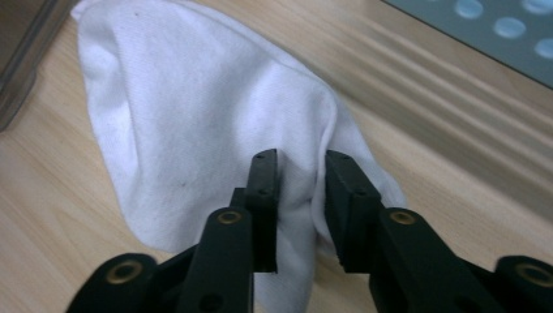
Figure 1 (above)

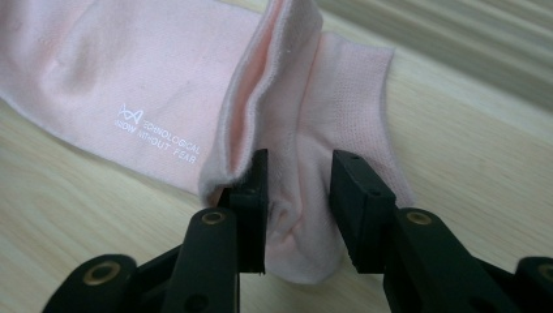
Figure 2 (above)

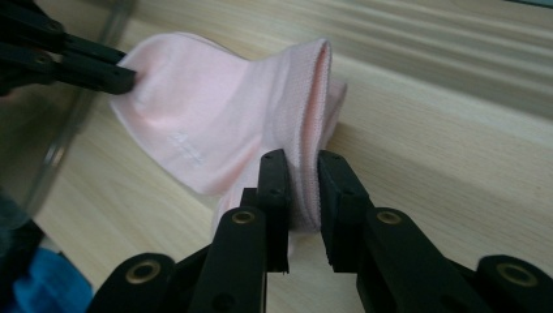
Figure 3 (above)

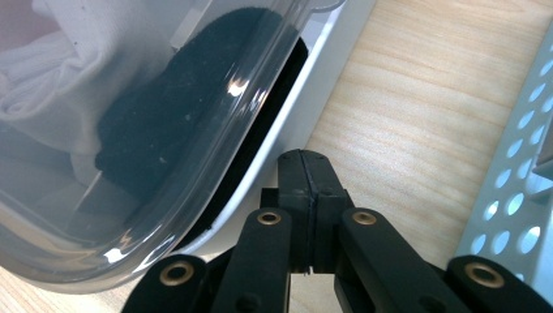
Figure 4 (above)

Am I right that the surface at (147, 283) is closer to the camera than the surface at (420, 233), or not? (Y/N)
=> Y.
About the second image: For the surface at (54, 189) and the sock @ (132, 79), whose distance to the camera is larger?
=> The surface at (54, 189).
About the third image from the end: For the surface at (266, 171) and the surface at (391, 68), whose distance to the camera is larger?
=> The surface at (391, 68).
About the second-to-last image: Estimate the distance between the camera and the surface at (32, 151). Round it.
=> 24 cm.
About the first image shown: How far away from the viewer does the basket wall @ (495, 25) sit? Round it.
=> 10 cm.
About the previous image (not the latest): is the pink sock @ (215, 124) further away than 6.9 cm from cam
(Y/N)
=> Y.
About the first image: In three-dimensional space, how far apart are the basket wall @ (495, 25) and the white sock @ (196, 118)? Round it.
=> 11 cm.
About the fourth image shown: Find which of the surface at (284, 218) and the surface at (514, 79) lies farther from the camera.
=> The surface at (514, 79).
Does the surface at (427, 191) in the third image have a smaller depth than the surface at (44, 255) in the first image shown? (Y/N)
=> Y.
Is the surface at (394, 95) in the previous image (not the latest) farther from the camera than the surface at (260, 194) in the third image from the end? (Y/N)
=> Y.
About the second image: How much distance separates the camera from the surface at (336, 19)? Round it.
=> 12 cm.
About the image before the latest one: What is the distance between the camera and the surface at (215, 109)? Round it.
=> 17 cm.
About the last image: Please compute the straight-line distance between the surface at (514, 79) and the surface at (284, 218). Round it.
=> 16 cm.
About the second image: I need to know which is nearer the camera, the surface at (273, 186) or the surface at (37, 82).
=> The surface at (273, 186).
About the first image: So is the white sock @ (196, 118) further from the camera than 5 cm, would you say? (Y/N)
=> Y.
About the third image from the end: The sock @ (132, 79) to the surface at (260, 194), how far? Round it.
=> 7 cm.
